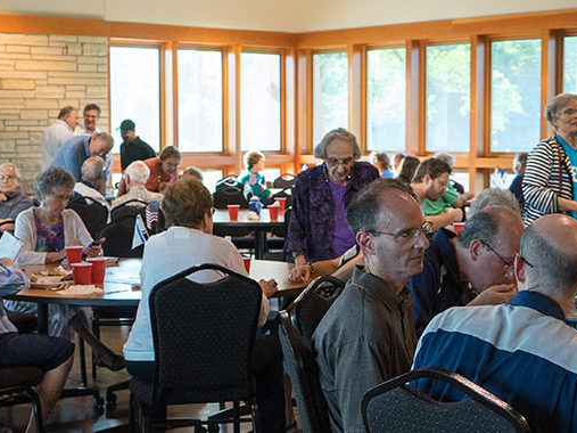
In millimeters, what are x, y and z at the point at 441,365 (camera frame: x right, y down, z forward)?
(296, 289, 2276)

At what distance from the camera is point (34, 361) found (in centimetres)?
447

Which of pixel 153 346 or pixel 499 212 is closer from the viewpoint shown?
pixel 499 212

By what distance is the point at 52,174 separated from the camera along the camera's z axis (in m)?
5.76

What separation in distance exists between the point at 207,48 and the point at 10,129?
3.61m

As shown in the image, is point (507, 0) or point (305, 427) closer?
point (305, 427)

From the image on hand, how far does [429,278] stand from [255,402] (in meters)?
0.80

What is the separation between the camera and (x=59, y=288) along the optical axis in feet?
15.5

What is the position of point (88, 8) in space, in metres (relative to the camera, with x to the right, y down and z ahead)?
(-2.26, -2.34, 12.98)

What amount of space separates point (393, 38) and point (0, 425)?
10.5 meters

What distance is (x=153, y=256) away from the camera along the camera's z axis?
168 inches

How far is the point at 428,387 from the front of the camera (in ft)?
7.50

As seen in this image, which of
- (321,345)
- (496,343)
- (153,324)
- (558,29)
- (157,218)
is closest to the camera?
(496,343)

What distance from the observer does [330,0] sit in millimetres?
15564

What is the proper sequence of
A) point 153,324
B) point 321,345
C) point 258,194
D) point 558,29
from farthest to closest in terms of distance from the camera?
point 558,29, point 258,194, point 153,324, point 321,345

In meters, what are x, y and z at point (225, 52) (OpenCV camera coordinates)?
(-0.83, -2.17, 15.38)

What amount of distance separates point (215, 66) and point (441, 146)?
3161 millimetres

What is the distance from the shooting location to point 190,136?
15360 mm

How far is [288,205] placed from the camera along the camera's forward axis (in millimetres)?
8980

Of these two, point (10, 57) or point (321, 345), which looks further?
point (10, 57)

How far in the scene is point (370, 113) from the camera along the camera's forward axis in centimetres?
1570

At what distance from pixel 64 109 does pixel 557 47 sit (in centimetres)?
570

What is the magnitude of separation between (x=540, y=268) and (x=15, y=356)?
8.74ft
